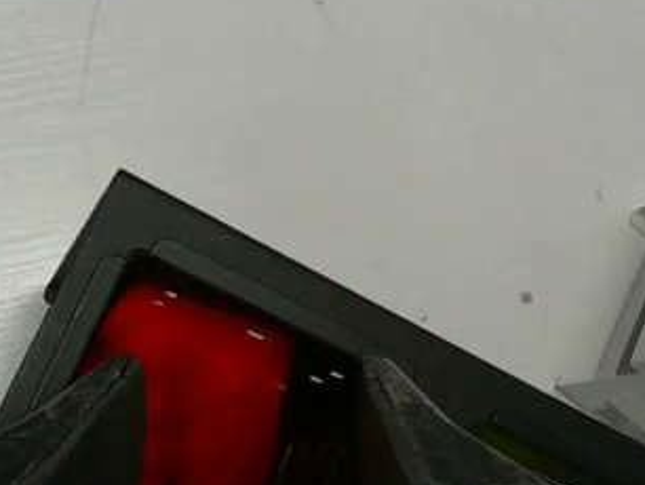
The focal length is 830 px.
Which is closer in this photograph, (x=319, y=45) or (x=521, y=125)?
(x=319, y=45)

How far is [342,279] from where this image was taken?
1.130ft

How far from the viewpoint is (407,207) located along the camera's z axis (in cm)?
36.7

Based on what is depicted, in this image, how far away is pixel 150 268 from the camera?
180 mm

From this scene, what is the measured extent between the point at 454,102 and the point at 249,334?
23.7 centimetres

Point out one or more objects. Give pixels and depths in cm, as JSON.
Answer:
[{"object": "blurred red lego", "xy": [173, 424], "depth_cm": 17.3}]

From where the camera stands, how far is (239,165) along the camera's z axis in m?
0.337

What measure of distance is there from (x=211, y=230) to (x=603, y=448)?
11.6 cm

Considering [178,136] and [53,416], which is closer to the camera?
[53,416]

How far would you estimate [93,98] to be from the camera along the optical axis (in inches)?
12.51

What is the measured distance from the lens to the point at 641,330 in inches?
14.38

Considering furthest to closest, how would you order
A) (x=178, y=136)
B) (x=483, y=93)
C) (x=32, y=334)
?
1. (x=483, y=93)
2. (x=178, y=136)
3. (x=32, y=334)

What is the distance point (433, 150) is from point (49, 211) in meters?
0.173

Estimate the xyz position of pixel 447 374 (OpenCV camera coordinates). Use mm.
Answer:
(30, 32, 200)

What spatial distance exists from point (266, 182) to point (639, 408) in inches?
7.24

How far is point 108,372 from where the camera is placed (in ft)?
0.427

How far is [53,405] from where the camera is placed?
0.369ft

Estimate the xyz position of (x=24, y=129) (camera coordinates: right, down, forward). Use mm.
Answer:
(-111, -42, 303)
